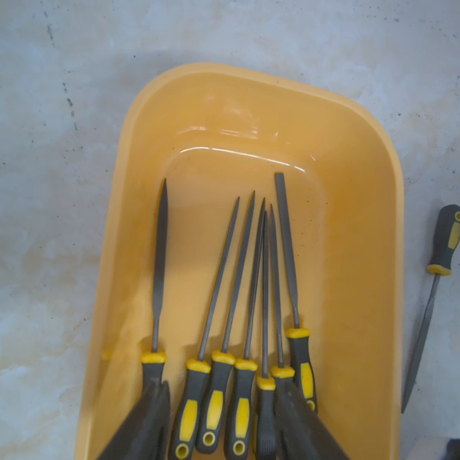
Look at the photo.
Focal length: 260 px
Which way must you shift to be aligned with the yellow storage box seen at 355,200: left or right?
right

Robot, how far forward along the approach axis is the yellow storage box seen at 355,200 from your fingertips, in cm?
11.0

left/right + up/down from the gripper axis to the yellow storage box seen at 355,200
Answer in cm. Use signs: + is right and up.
(10.0, 3.0)

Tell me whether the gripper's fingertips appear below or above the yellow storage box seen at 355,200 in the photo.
below

